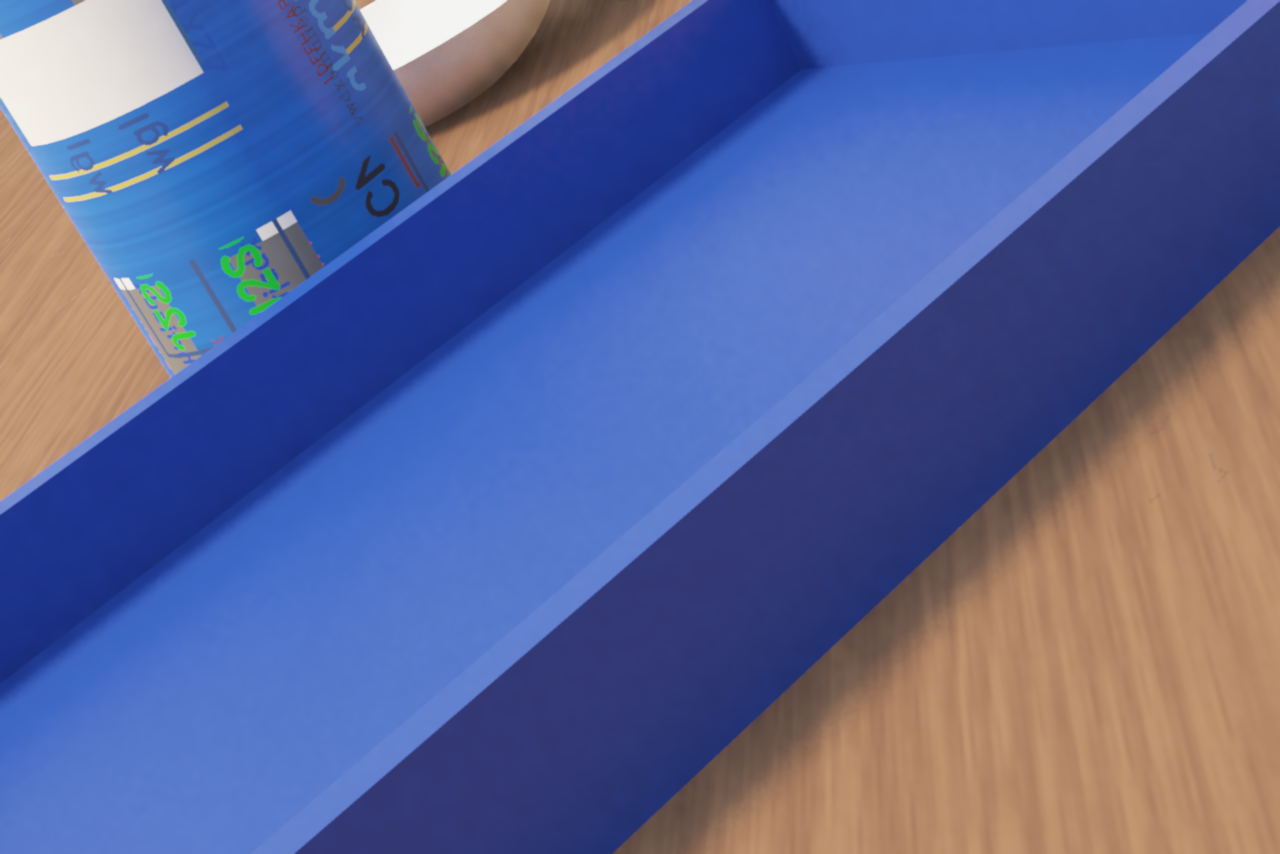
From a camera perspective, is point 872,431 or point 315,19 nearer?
point 872,431

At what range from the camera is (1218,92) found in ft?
1.087

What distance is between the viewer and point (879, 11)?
0.479 metres

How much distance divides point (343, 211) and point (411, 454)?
8.7cm

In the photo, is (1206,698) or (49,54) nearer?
(1206,698)

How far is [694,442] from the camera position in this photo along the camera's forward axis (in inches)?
14.36

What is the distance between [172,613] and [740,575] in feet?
0.504

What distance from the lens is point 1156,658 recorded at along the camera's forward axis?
262 millimetres

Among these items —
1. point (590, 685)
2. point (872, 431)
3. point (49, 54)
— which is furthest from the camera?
point (49, 54)

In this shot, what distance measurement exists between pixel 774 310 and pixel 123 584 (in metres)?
0.135

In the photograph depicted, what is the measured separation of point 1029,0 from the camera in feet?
1.456

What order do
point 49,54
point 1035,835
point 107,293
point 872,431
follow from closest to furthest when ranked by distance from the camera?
1. point 1035,835
2. point 872,431
3. point 49,54
4. point 107,293

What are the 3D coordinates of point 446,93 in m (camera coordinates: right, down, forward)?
(-0.053, -0.091, 0.622)

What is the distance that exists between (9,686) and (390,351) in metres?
0.100

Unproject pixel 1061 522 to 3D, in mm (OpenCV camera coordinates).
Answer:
(55, 13, 297)

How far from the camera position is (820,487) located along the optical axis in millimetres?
294

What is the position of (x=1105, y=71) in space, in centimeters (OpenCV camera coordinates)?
(8.7, -6.6, 42.2)

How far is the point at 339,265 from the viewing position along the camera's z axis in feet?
1.479

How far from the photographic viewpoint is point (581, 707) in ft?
0.902

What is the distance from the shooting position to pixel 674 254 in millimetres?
445

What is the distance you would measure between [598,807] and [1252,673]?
0.080 m

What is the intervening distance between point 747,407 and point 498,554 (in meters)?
0.047

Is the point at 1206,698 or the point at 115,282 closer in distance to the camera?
the point at 1206,698
